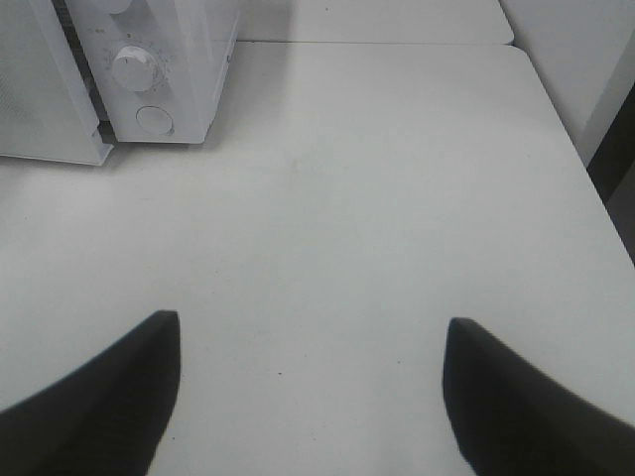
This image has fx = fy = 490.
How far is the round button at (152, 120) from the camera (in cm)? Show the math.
Real size ≈ 3.5 cm
Edge pixels: (137, 120), (172, 120)
Size in pixels = 172 - 137 = 35 px
Depth = focal length · real size / size in pixels = 490 · 3.5 / 35 = 49.0 cm
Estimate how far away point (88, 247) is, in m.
0.451
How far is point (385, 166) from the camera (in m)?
0.517
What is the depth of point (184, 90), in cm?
47.7
